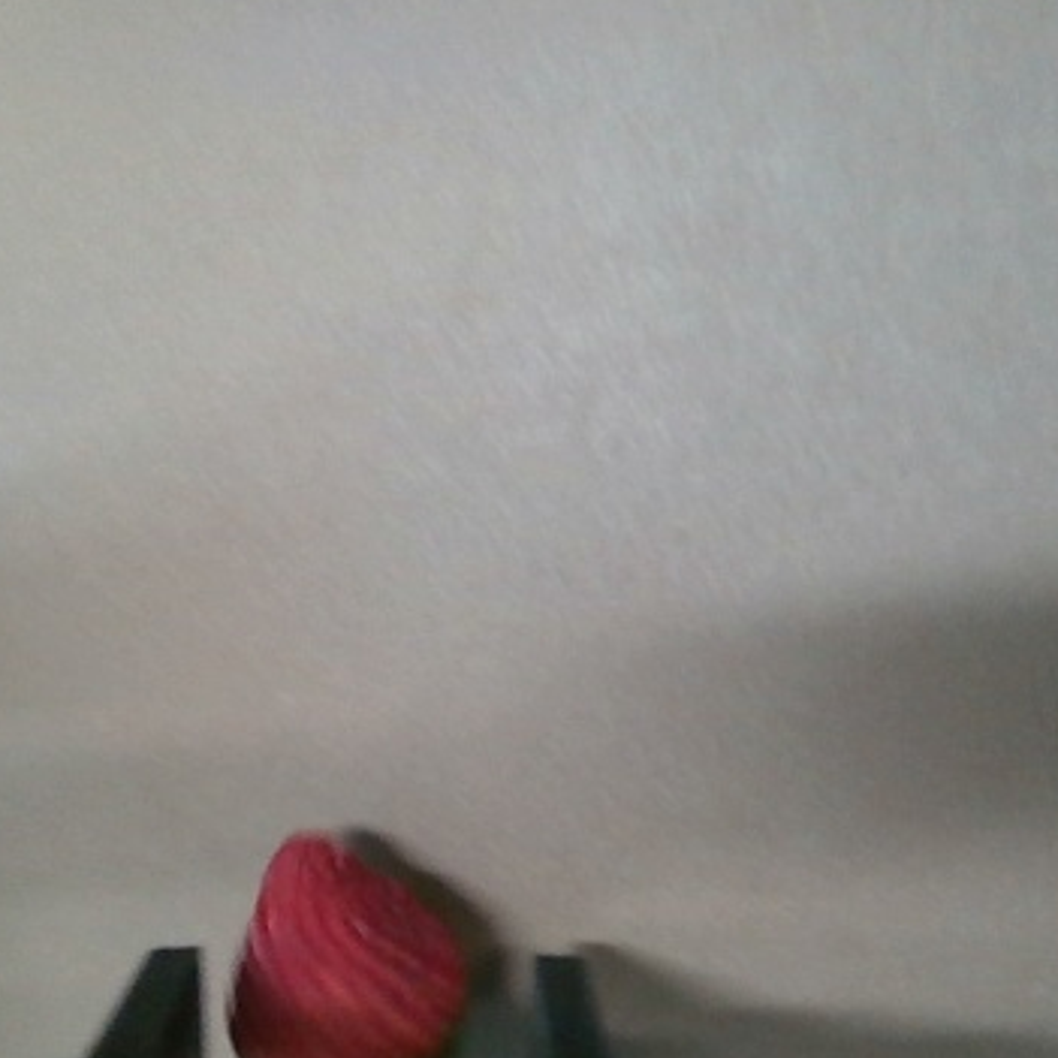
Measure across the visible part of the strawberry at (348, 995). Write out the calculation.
True span ≈ 3.0 cm
Endpoints: (244, 943), (449, 1046)
Apparent span = √((449 - 244)² + (1046 - 943)²) = 229 px
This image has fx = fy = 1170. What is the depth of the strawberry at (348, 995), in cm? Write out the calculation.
Depth = focal length × true span / apparent span = 1170 × 3.0 / 229 = 15.3 cm
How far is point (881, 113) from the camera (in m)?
0.14
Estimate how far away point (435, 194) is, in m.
0.16
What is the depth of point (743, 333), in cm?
14.5
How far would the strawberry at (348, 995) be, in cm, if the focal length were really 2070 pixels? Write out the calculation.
Depth = focal length × true span / apparent span = 2070 × 3.0 / 229 = 27.1 cm
